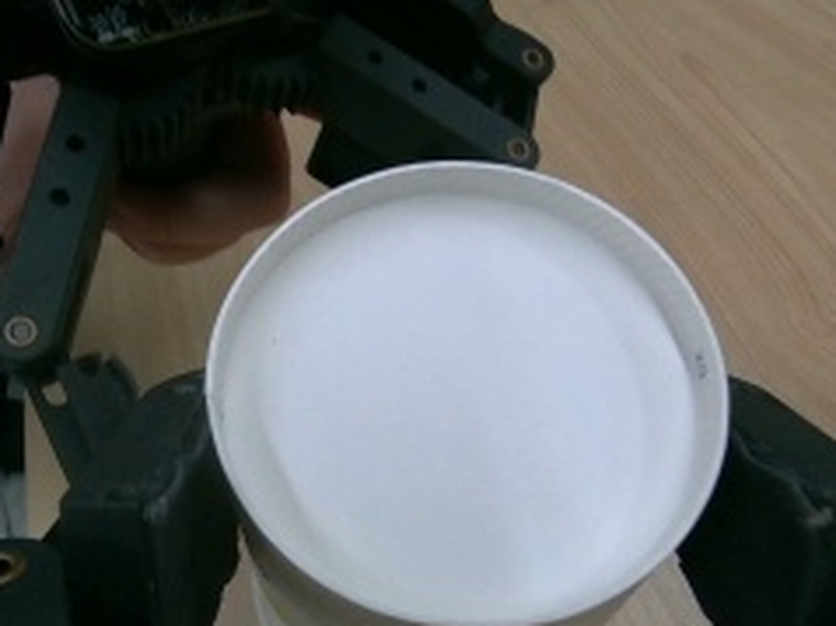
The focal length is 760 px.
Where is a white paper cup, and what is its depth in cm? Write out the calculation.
Pixel: (466, 382)
Endpoints: (243, 274), (627, 589)
Size in pixels = sqrt((627 - 243)^2 + (589 - 274)^2) = 497 px
Actual size ≈ 5.6 cm
Depth = focal length * actual size / size in pixels = 760 * 5.6 / 497 = 8.6 cm
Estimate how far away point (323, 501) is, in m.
0.085
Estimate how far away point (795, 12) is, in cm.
37.1
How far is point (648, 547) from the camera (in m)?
0.081
